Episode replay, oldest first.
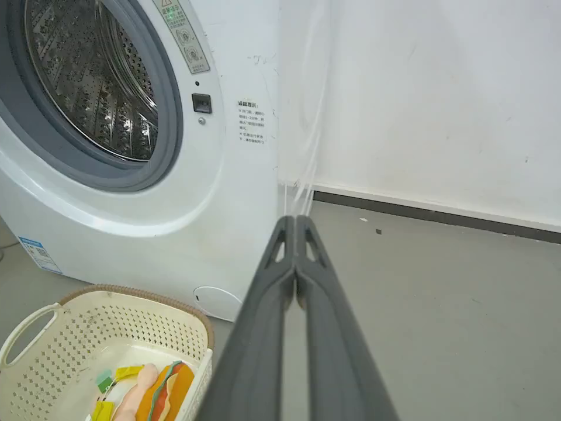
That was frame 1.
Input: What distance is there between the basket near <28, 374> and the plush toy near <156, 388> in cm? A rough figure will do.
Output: 22 centimeters
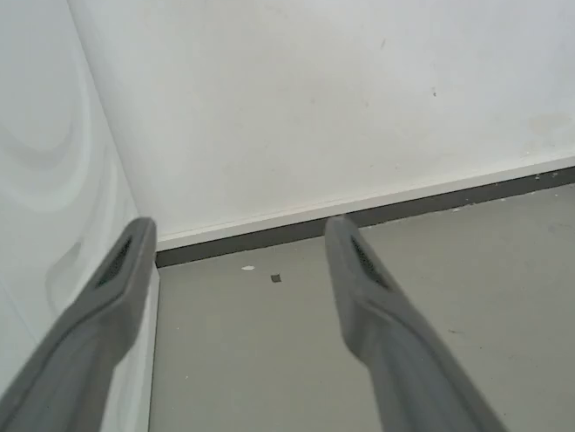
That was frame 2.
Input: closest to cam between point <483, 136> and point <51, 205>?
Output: point <51, 205>
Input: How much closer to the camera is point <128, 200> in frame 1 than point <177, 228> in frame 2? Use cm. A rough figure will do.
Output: 33 centimeters
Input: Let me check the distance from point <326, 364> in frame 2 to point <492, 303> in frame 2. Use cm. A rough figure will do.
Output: 28 centimeters
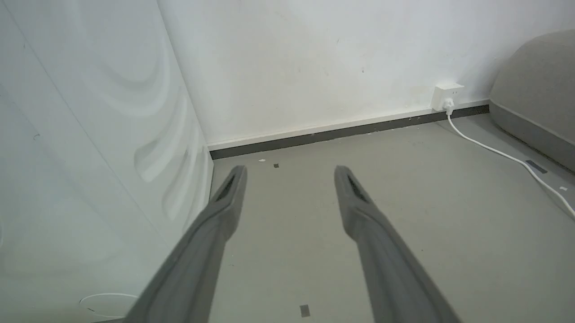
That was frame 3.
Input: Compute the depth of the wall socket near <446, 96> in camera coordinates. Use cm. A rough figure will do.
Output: 81 centimeters
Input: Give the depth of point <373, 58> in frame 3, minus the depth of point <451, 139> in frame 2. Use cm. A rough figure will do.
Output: -13 centimeters
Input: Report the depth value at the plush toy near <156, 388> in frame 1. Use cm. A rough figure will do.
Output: 45 centimeters
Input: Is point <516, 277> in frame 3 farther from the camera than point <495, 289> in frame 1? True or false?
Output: false
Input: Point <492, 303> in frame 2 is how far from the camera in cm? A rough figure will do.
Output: 71 centimeters
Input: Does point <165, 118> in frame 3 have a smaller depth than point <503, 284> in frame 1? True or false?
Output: true
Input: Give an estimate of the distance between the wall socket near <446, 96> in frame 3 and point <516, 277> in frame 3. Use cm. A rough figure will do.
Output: 63 centimeters
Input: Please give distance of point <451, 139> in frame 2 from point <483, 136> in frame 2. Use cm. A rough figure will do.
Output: 7 centimeters
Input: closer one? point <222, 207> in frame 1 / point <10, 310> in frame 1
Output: point <222, 207> in frame 1
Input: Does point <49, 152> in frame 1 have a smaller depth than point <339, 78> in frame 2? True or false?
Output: true
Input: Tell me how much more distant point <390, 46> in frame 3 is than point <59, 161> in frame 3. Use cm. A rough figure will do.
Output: 51 centimeters
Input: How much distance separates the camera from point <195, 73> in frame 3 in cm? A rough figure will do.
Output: 65 centimeters
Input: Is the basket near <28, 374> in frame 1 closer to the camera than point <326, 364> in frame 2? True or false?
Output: true
